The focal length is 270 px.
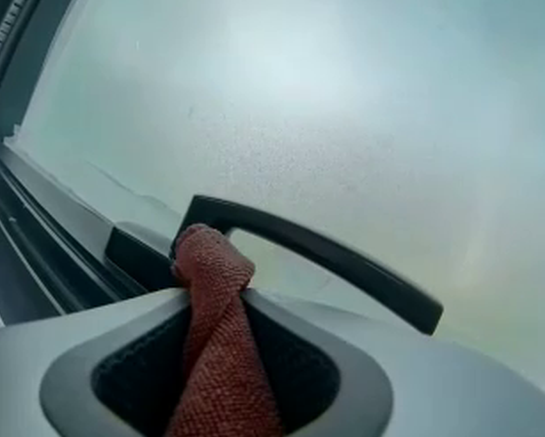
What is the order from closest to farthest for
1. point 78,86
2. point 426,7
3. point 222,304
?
point 222,304 < point 426,7 < point 78,86

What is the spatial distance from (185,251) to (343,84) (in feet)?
0.43

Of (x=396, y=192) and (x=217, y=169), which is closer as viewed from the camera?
(x=396, y=192)

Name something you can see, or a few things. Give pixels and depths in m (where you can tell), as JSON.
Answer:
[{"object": "rust-red cloth", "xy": [210, 409]}, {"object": "handle", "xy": [315, 251], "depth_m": 0.115}]

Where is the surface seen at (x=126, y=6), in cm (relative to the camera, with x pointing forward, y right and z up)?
(21.9, -16.3, 24.1)

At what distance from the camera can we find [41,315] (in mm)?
115

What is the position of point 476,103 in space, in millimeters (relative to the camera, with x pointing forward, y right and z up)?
(130, 120, 59)

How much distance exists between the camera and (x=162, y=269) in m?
0.14

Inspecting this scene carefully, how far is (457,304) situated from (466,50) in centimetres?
14.5

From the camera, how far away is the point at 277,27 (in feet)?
0.54

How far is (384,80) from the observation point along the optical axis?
0.476 feet

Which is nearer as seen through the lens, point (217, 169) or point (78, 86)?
point (217, 169)

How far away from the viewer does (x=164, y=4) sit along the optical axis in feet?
0.65

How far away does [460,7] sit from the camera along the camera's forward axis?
0.13m

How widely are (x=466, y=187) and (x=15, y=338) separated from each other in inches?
7.59

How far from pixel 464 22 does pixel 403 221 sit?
13.2 centimetres

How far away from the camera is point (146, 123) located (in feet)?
0.65

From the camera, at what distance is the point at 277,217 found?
123 millimetres
